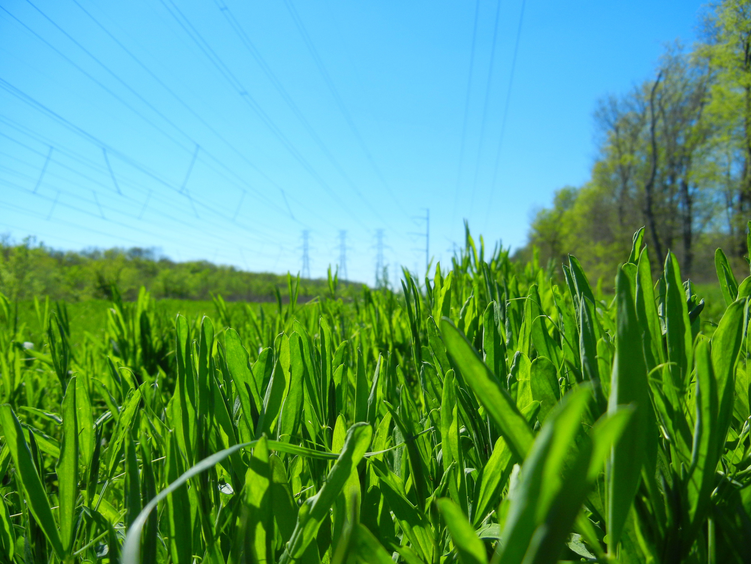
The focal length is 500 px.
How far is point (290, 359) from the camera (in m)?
0.217
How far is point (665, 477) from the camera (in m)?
0.194
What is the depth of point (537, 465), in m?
0.170
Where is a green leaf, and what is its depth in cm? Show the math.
Location: (644, 414)
Edges: (617, 544), (626, 274)
Span in the image = √((626 − 617)² + (544 − 274)²) = 270 px
Physical span ≈ 10.0 cm
Depth = focal length × physical span ÷ span in the image = 500 × 10.0 ÷ 270 = 18.5 cm
